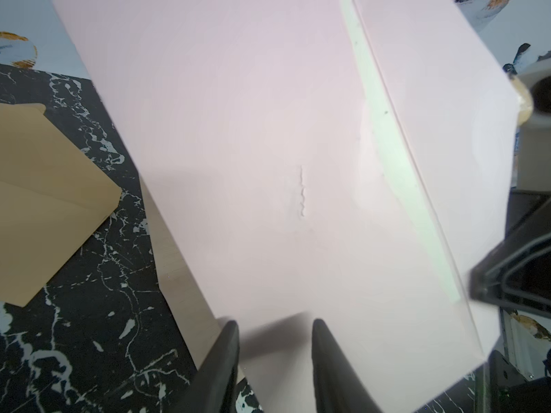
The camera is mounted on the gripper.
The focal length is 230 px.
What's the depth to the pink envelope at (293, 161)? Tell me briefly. 0.088 metres or so.
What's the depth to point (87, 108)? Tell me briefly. 0.341 metres or so.
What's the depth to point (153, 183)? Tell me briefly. 0.078 metres or so.
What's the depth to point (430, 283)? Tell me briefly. 0.104 metres or so.
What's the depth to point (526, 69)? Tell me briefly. 0.116 metres or so.
